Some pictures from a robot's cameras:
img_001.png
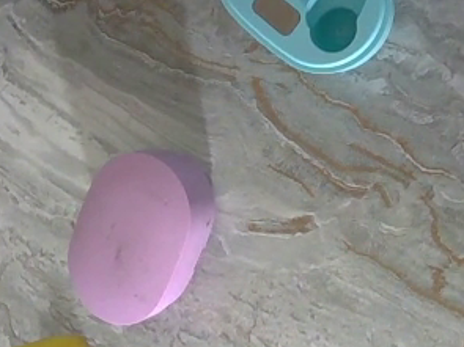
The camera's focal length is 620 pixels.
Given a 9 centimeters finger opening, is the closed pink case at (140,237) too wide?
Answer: No.
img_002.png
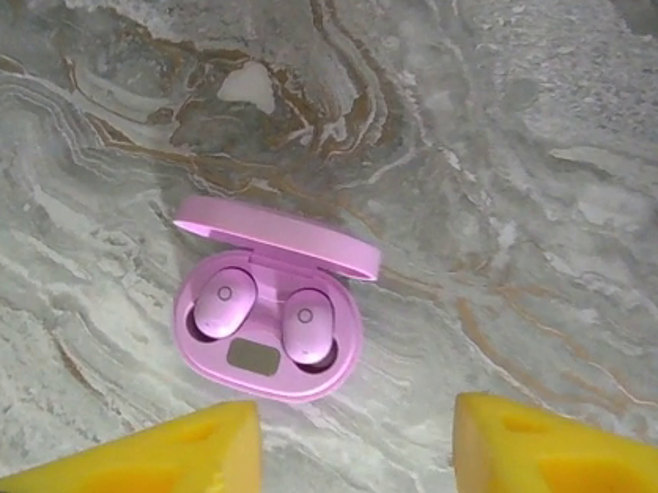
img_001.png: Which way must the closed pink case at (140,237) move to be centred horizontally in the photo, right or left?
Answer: Right.
